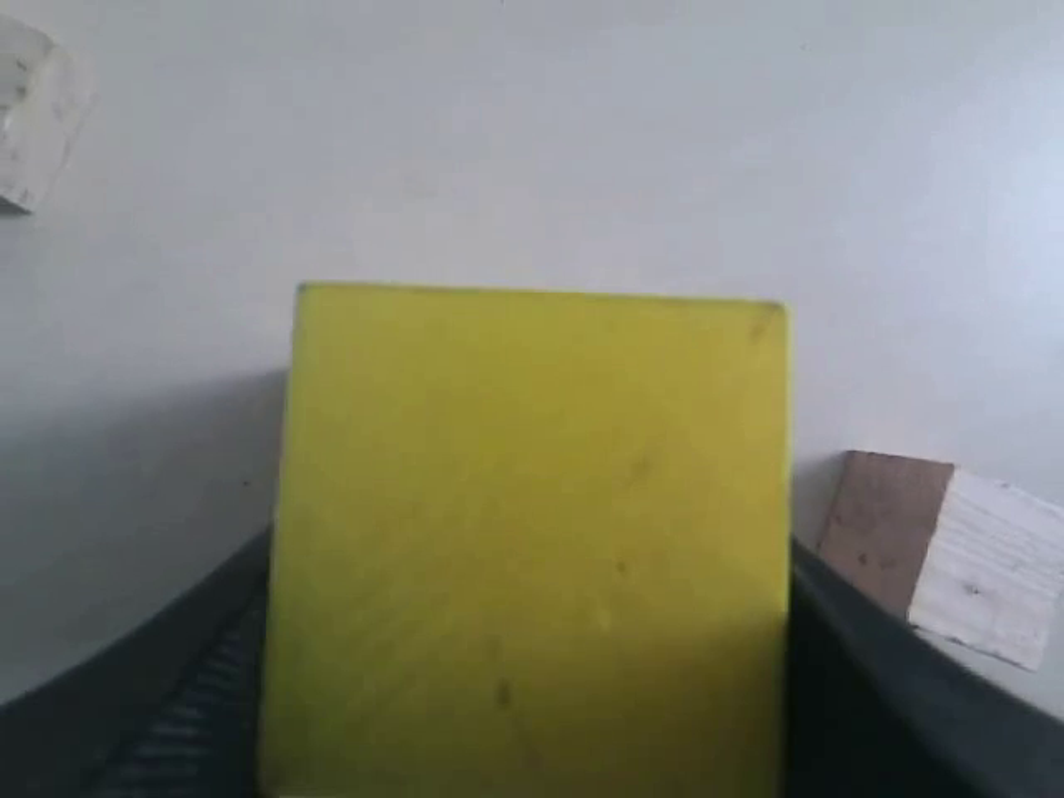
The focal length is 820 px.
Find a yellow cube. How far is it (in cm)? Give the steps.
Position in the image: (527, 542)
Edges: (273, 539), (788, 558)
Apparent size = sqrt((788 - 273)**2 + (558 - 539)**2) = 515 px
Physical size ~ 5.3 cm
Distance = focal length * physical size / apparent size = 820 * 5.3 / 515 = 8.4 cm
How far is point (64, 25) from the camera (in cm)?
23.3
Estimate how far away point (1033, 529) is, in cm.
24.3
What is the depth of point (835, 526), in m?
0.277
